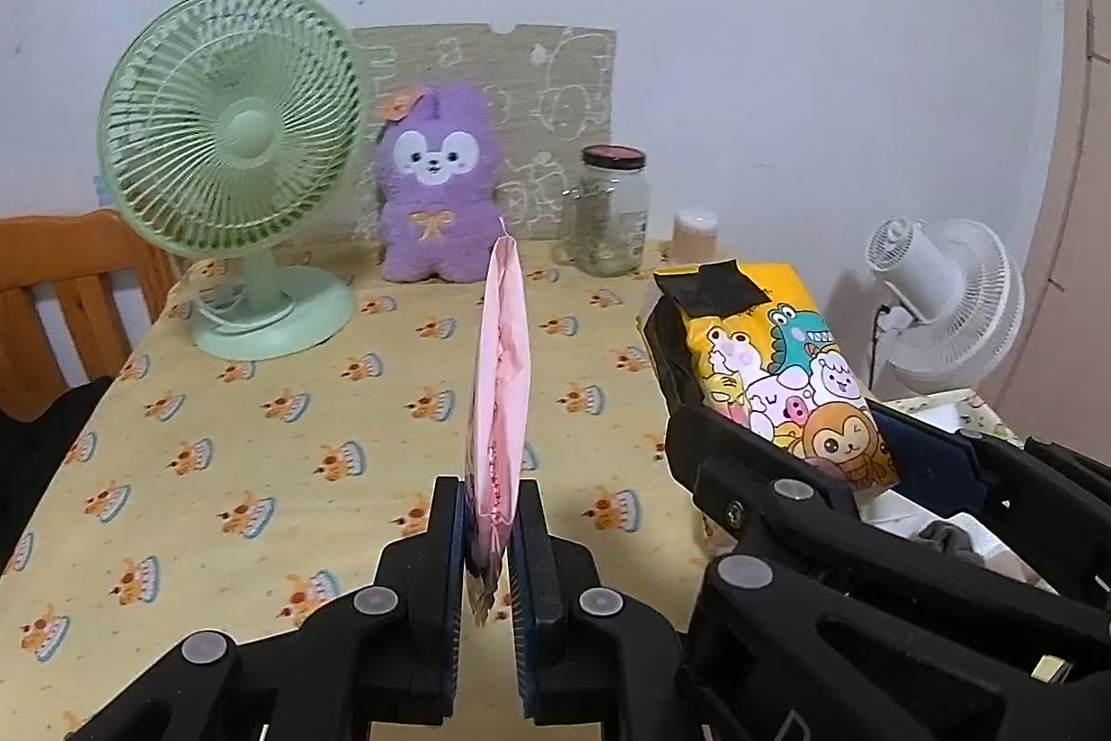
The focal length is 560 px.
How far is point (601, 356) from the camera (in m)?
0.485
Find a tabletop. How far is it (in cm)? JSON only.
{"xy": [258, 441], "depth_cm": 39.0}
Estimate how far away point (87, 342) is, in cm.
68.4
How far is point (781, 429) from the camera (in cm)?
11.4
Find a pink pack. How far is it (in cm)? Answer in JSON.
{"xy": [502, 388], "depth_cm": 10.7}
